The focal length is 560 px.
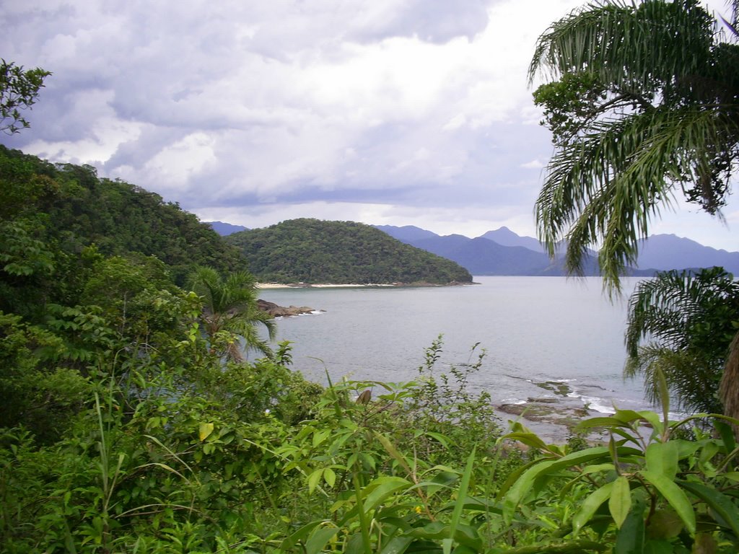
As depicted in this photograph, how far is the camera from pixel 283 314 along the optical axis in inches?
1811

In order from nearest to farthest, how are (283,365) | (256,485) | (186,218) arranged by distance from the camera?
(256,485) → (283,365) → (186,218)

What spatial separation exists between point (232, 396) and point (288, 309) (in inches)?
1797

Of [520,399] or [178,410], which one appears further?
[520,399]

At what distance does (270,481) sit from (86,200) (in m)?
22.6

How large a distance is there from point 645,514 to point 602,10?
21.6 ft

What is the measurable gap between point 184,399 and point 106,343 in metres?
2.62

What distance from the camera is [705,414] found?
54 cm

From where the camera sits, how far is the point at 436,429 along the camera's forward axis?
3619mm

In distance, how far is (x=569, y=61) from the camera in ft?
19.6

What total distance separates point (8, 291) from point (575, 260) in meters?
5.88

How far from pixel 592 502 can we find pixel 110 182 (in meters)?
33.4

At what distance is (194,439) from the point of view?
6.35ft

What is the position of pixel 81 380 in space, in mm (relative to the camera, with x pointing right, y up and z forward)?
(-1571, -566, 3047)

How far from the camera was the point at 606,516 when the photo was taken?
532mm

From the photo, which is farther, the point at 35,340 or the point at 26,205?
the point at 26,205

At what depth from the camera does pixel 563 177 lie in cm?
602

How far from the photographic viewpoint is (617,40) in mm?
5711

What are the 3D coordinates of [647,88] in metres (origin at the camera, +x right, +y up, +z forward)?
(2.96, 2.00, 5.93)

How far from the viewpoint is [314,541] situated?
60 cm

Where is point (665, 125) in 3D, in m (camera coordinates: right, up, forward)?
(2.92, 1.49, 5.49)

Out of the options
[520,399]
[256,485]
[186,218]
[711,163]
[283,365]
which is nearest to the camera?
[256,485]

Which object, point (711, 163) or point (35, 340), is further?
point (711, 163)
